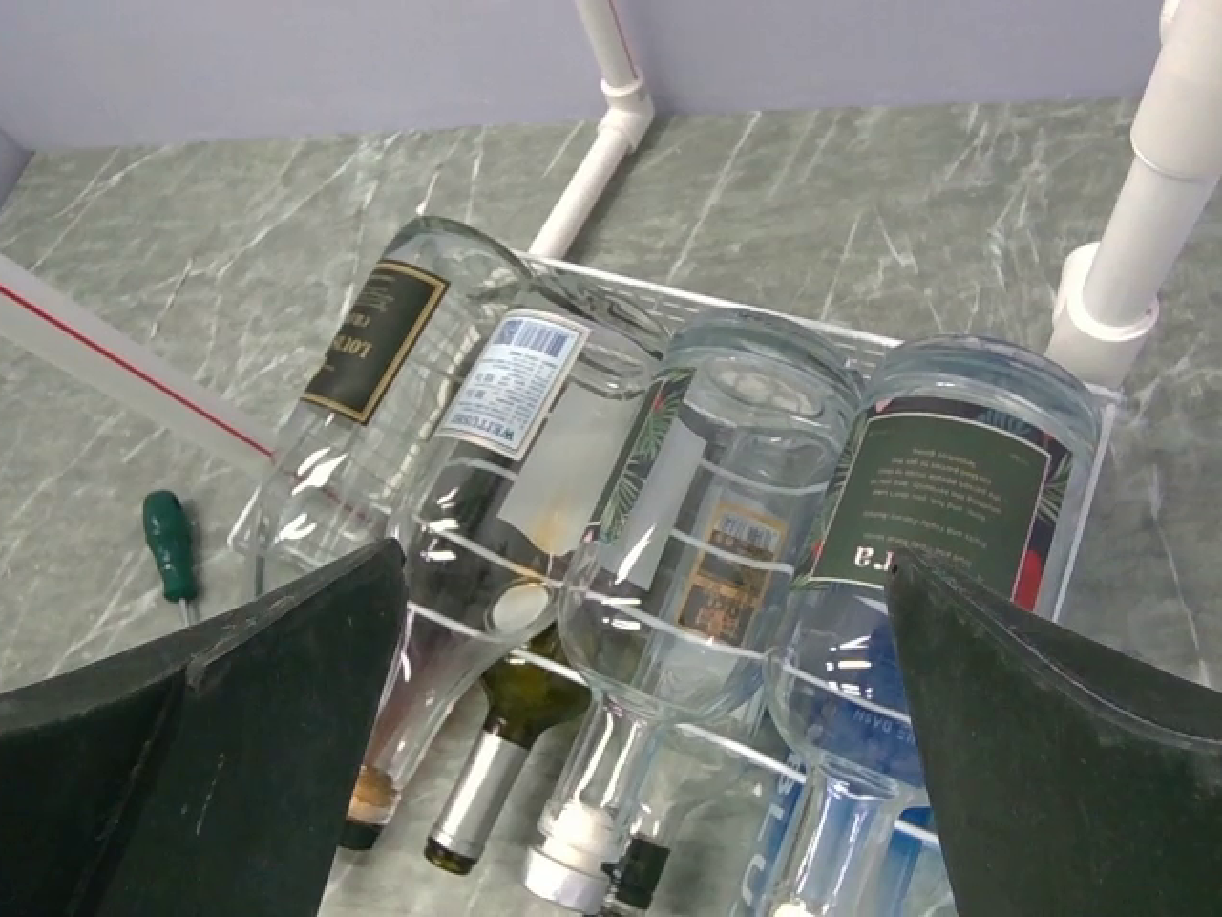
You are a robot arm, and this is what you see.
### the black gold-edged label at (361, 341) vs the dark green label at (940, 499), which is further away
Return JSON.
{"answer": "black gold-edged label"}

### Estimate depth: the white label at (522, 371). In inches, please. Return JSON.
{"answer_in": 14.1}

